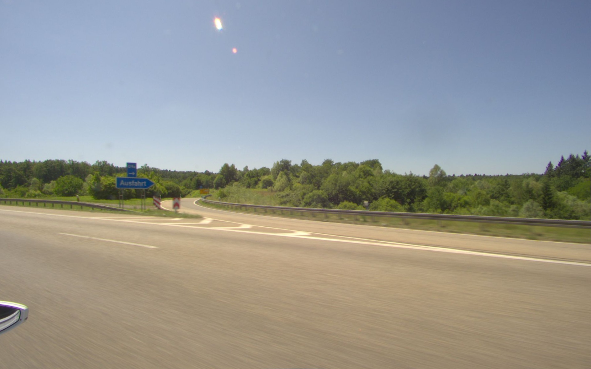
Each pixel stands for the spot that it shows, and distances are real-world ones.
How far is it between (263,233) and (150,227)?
5305mm

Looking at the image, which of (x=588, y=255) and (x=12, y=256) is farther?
(x=588, y=255)

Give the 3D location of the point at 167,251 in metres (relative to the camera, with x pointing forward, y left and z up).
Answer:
(7.71, 3.28, -1.51)

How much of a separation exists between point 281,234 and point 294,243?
183 cm

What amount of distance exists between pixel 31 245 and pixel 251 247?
6.32 metres

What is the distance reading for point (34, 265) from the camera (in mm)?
6199

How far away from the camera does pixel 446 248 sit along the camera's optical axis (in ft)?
28.0

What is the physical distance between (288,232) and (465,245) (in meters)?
5.96

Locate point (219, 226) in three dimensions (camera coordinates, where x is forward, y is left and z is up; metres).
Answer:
(13.38, 3.38, -1.54)

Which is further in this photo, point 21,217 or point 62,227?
point 21,217

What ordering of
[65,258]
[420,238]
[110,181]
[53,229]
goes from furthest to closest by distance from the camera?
[110,181]
[53,229]
[420,238]
[65,258]

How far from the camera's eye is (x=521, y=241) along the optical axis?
37.1 ft

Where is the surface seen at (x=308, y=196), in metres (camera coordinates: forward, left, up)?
(77.99, -3.32, -1.72)

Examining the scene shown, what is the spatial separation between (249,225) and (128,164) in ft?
59.3

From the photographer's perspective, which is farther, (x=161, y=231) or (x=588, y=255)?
(x=161, y=231)

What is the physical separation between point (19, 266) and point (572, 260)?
12.1 m

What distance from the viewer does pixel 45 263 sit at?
256 inches

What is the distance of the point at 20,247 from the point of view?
8.23 m

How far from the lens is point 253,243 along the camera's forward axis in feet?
29.7

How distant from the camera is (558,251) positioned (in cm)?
846

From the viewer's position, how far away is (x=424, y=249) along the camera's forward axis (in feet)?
27.2

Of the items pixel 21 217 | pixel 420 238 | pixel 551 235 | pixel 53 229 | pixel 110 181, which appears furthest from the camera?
pixel 110 181

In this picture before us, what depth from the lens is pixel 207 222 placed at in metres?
15.1
